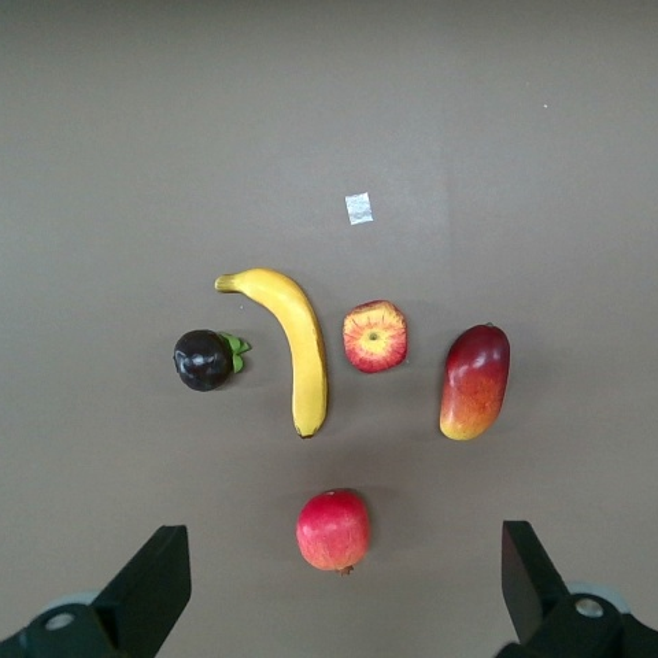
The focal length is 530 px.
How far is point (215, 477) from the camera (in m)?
0.589
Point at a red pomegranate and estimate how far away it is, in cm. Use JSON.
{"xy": [335, 531], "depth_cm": 53.0}
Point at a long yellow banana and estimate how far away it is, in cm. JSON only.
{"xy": [300, 343], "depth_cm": 53.2}
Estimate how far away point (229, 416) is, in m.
0.580
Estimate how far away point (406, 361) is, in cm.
57.0
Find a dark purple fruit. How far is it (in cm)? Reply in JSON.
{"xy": [203, 359], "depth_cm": 52.0}
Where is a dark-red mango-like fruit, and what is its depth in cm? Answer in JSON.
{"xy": [477, 380], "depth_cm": 51.6}
